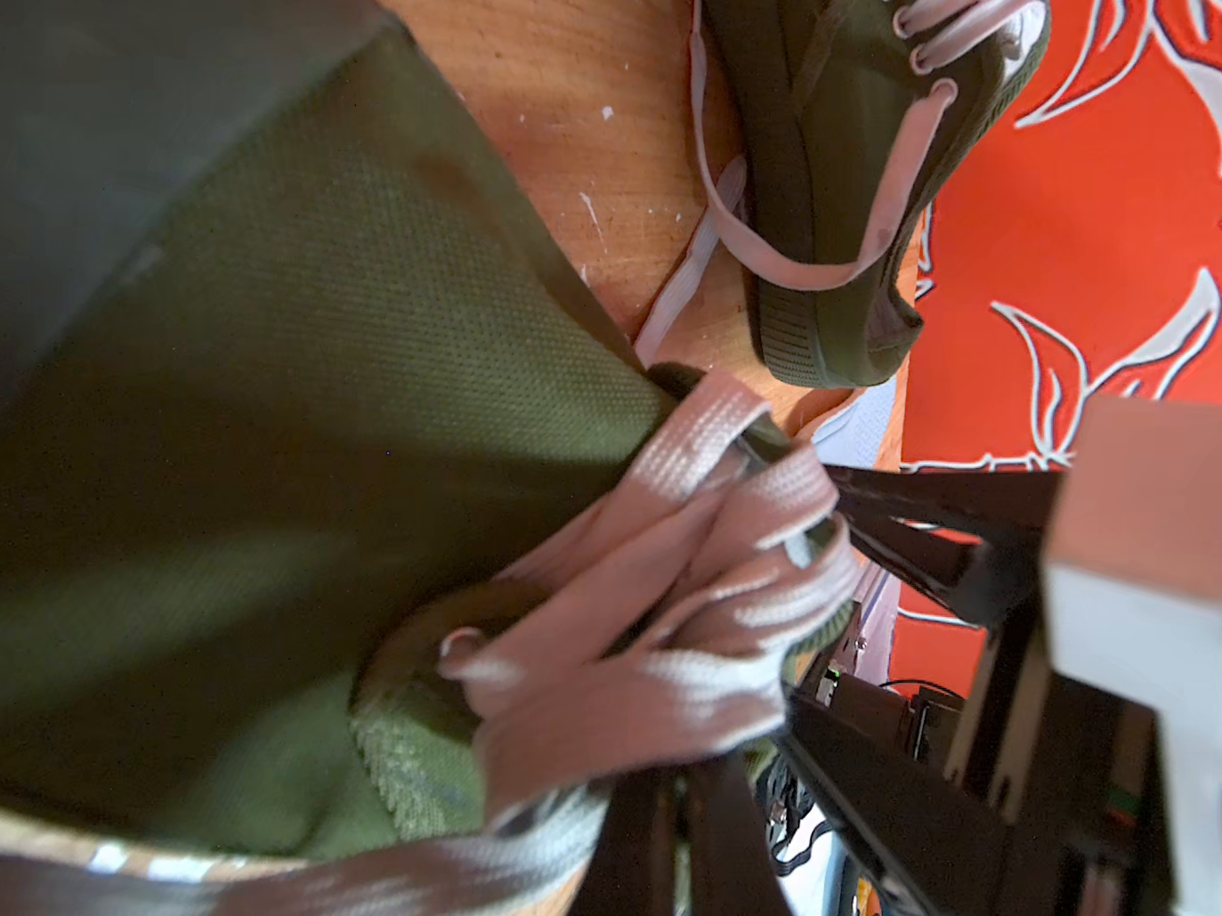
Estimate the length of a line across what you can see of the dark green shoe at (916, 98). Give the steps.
Physical size ≈ 11.0 cm
Edge pixels: (743, 125), (1027, 81)
Size in the image = √((1027 - 743)² + (125 - 81)²) = 287 px
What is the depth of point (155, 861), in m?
0.103
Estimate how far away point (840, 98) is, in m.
0.191
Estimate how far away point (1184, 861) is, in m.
0.093
